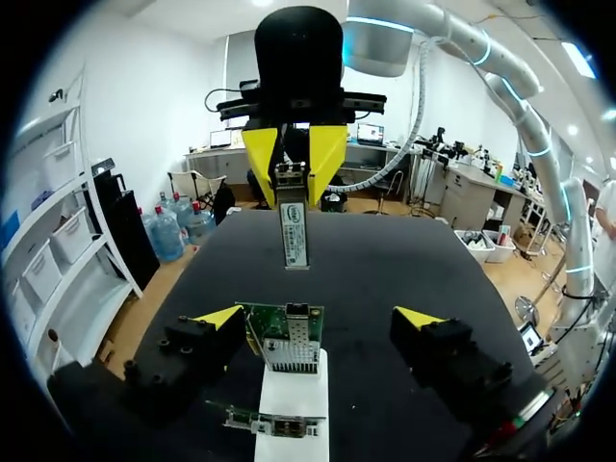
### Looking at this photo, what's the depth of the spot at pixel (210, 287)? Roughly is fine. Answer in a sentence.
The range from the camera to the spot at pixel (210, 287) is 13 inches.

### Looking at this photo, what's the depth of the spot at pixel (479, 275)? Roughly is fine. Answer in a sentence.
The range from the camera to the spot at pixel (479, 275) is 14 inches.

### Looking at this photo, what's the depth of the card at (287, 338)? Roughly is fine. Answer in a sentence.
The range from the camera to the card at (287, 338) is 6 inches.

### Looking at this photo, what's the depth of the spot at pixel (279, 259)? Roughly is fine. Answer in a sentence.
The range from the camera to the spot at pixel (279, 259) is 16 inches.

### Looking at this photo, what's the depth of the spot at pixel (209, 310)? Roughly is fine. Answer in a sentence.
The range from the camera to the spot at pixel (209, 310) is 11 inches.

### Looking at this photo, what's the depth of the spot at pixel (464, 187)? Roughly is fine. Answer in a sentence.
The range from the camera to the spot at pixel (464, 187) is 57 inches.

